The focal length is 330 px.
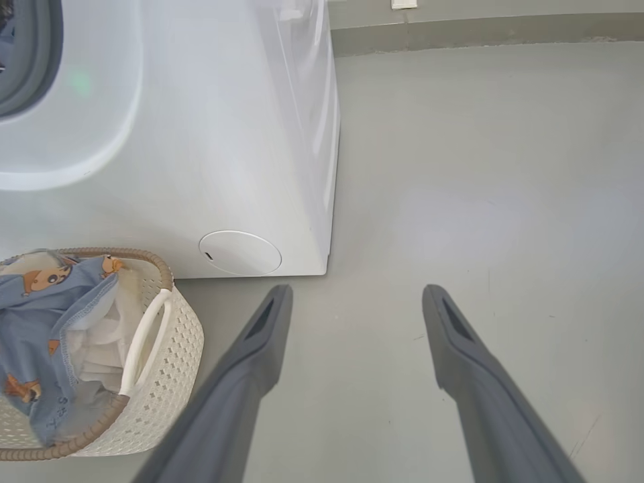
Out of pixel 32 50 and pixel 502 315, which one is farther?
pixel 502 315

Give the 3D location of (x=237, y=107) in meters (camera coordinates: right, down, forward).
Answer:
(-0.066, -0.106, 0.265)

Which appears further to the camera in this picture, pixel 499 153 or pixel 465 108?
pixel 465 108

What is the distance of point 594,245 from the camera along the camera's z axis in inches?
17.29

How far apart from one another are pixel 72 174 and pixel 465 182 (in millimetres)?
542

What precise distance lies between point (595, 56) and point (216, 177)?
0.916 m

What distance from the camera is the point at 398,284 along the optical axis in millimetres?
460

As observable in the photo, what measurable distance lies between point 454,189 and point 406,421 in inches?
14.49

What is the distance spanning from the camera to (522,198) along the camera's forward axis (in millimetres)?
510

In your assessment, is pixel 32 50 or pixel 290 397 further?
pixel 290 397

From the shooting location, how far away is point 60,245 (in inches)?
17.77

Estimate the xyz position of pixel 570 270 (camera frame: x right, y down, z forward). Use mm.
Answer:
(340, 39, 425)

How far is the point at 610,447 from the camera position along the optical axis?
0.993 feet

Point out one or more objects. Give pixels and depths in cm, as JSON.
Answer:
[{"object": "basket", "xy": [175, 348], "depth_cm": 36.1}, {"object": "white washer", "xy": [186, 134], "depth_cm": 29.0}]

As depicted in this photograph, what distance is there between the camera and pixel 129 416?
0.293 m

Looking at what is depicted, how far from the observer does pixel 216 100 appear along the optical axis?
26.2 centimetres

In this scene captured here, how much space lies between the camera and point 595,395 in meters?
0.333

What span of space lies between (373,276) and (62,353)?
35.6cm
